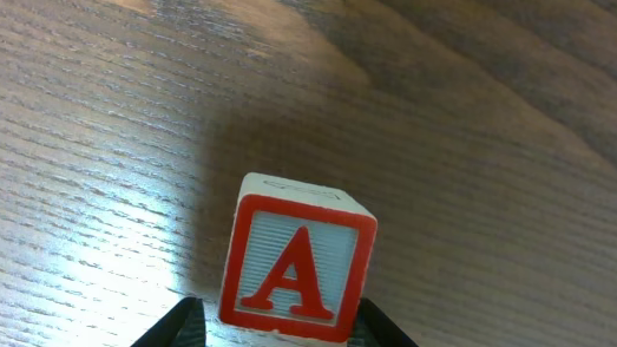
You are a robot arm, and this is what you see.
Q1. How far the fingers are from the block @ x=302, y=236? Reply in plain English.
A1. From the end effector fingertips to the block @ x=302, y=236 it is 2.8 centimeters.

